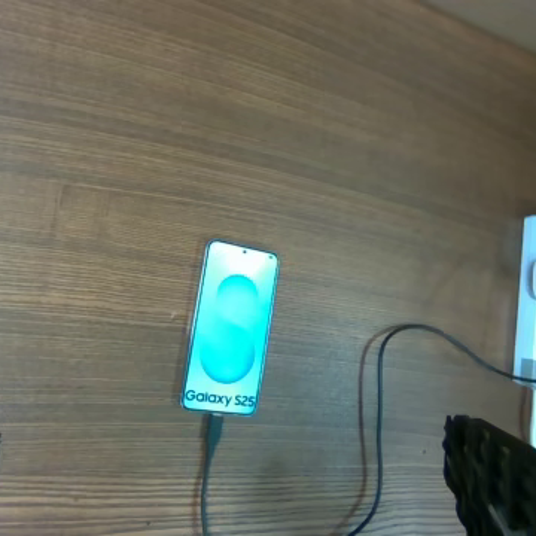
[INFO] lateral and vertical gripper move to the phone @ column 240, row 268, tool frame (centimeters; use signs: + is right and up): [0.9, -11.4]
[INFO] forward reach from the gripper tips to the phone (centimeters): 31.1
